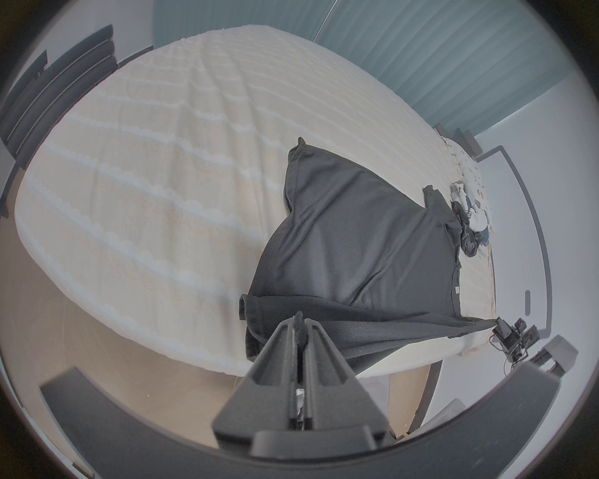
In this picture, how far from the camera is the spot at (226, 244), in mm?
The depth is 174 millimetres.
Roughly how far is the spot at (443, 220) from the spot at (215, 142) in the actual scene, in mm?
It's about 614 millimetres.
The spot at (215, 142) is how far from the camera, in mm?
The spot at (215, 142) sits about 198 millimetres away.
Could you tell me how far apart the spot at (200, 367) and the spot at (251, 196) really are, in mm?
My estimate is 222 millimetres.
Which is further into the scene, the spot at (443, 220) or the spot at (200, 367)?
the spot at (443, 220)
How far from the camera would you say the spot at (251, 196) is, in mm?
It's roughly 199 millimetres from the lens.
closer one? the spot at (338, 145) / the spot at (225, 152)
the spot at (225, 152)
